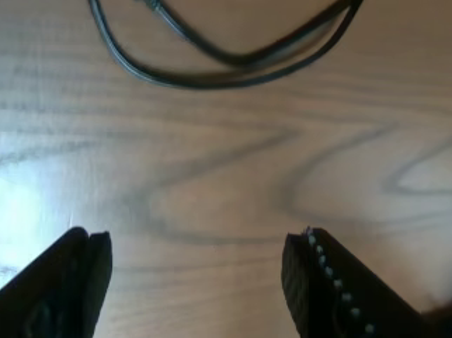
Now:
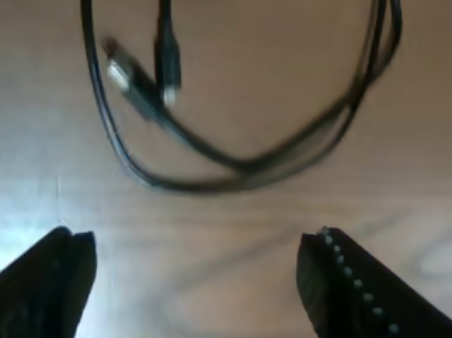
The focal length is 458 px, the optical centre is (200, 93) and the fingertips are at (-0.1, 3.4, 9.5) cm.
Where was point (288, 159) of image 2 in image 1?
[282, 58]
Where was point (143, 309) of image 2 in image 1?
[127, 202]
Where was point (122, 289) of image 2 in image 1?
[106, 181]
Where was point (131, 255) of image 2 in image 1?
[116, 147]
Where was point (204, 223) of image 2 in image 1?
[191, 118]
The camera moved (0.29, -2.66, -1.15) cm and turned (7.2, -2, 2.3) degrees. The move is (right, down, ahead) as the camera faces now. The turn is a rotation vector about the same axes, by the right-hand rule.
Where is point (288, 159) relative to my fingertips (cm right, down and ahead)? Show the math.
Match in image 1: (282, 58)
Lens distortion: small
Without the rotation = (282, 58) rotated by (-7.2, 2, -2.3) degrees = (298, 112)
Shift in y = 112 - 159 = -47 px
Pixels from centre = 112 - 93 = 19 px
Depth = (focal length · move down - pixels from centre · move ahead) / shift = (458 · (-2.66) - 19 · (-1.15)) / (-47) = (-1218.28 - (-21.85)) / (-47) = -1196.43 / (-47) = 25.5 cm
Right of the camera = (x - centre x) · depth / focal length = (288 - 200) · 25.5 / 458 = 4.9 cm
Down from the camera = (y - centre y) · depth / focal length = (159 - 93) · 25.5 / 458 = 3.7 cm
Offset = (right, down, depth) - fingertips = (4.9, 3.7, 25.5) - (-0.1, 3.4, 9.5) = (5.0, 0.3, 16.0) cm
Between the fingers? no
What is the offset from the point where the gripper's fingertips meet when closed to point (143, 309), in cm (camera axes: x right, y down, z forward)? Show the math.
Match in image 1: (127, 202)
Lens distortion: small
Without the rotation = (127, 202) rotated by (-7.2, 2, -2.3) degrees = (147, 267)
Shift in y = 267 - 309 = -42 px
Pixels from centre = 267 - 93 = 174 px
Depth = (focal length · move down - pixels from centre · move ahead) / shift = (458 · (-2.66) - 174 · (-1.15)) / (-42) = (-1218.28 - (-200.1)) / (-42) = -1018.18 / (-42) = 24.2 cm
Right of the camera = (x - centre x) · depth / focal length = (143 - 200) · 24.2 / 458 = -3.0 cm
Down from the camera = (y - centre y) · depth / focal length = (309 - 93) · 24.2 / 458 = 11.4 cm
Offset = (right, down, depth) - fingertips = (-3.0, 11.4, 24.2) - (-0.1, 3.4, 9.5) = (-2.9, 8.0, 14.7) cm
Between the fingers? no
